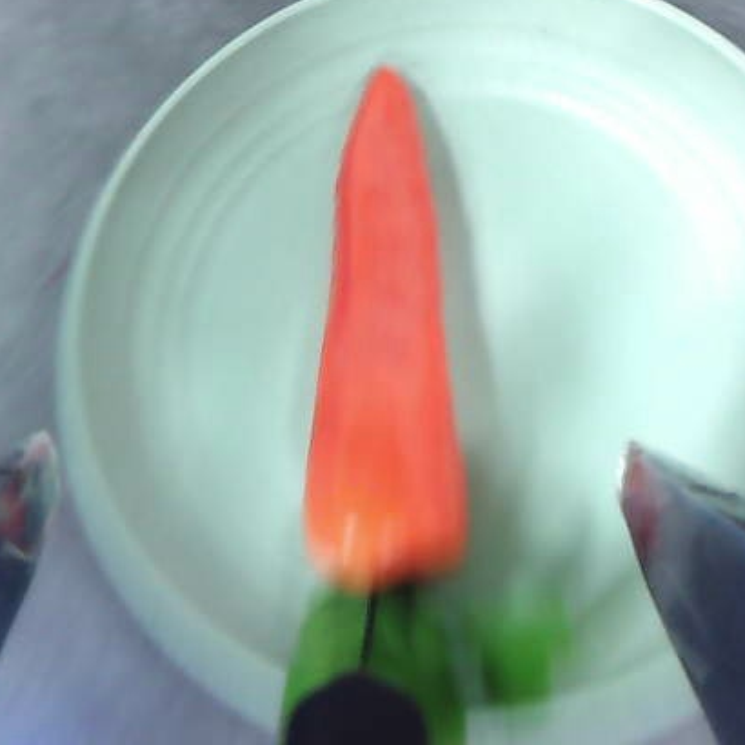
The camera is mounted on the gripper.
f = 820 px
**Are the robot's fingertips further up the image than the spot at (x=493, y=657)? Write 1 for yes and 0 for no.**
1

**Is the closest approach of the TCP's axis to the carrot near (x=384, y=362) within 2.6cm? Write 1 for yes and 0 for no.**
1

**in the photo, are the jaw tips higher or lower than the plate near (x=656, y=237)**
Lower

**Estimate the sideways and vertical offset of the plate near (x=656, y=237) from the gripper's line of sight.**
Right: 8.1cm and up: 1.3cm

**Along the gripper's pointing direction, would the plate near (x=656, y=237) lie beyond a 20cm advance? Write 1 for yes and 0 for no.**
0

